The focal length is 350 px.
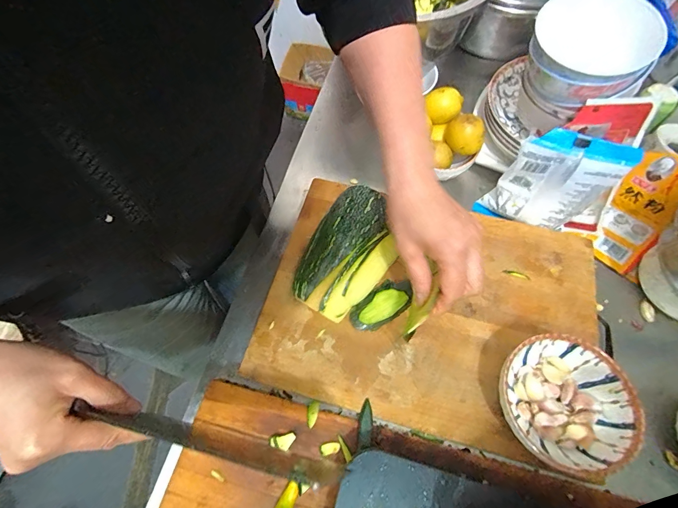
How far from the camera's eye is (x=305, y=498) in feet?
1.076

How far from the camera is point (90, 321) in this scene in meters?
0.410

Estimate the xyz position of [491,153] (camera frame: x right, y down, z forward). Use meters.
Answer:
(0.227, -0.149, 0.517)

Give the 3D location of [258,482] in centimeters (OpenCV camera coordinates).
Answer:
(-7.8, 22.0, 33.4)

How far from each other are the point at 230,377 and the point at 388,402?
0.584ft

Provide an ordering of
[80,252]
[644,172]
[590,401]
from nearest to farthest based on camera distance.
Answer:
[590,401] < [80,252] < [644,172]

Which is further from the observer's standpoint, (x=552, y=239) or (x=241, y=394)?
(x=552, y=239)

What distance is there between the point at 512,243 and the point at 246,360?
1.154 feet

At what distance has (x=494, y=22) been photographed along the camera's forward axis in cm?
55.7

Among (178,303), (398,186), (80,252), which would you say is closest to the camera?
(398,186)

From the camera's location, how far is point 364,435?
0.339m

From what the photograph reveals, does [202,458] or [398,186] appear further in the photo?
[202,458]

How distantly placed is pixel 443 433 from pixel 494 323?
134mm

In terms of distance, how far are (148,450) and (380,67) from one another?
1.260 m

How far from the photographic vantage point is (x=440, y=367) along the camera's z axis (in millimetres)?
375

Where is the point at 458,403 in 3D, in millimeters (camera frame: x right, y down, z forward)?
(124, 155, 359)

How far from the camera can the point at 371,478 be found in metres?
0.293

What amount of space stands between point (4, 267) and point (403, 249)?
1.174 ft

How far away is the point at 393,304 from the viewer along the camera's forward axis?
1.313ft

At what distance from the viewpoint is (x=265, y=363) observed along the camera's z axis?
381mm

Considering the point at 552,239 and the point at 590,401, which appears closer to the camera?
the point at 590,401

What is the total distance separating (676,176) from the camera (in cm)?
39.8

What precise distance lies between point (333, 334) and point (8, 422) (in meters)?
0.266
